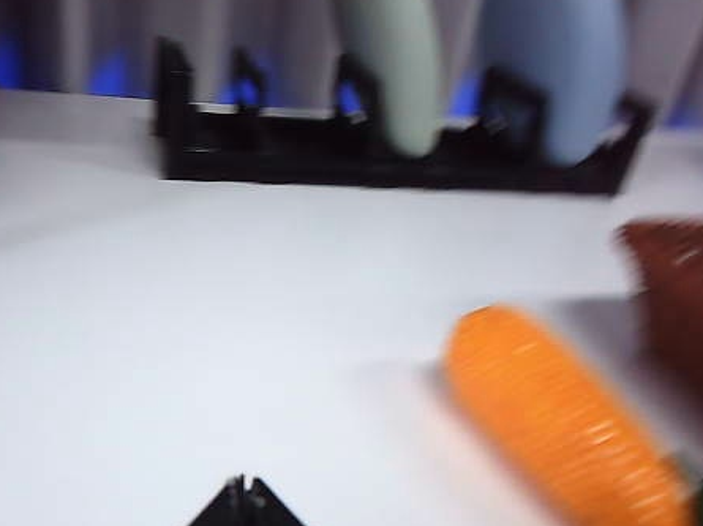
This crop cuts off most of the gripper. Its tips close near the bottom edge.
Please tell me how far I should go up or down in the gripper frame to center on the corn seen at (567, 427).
down by 5.3 centimetres
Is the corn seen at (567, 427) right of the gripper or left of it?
right
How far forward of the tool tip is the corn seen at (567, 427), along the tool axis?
14.1 centimetres
